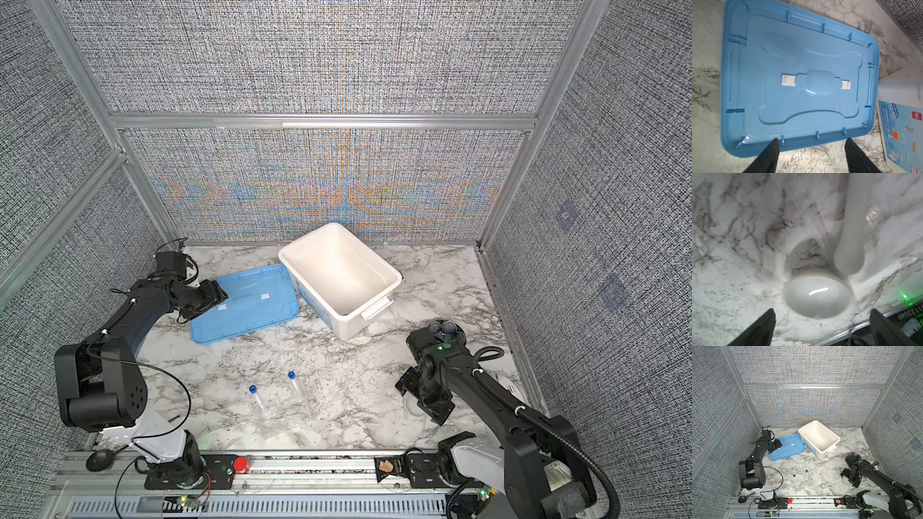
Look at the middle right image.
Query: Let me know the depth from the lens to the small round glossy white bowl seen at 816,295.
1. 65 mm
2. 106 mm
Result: 2. 106 mm
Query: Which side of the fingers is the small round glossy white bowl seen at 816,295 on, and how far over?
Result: 5 mm left
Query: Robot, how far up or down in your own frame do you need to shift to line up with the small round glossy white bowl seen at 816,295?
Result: 6 mm up
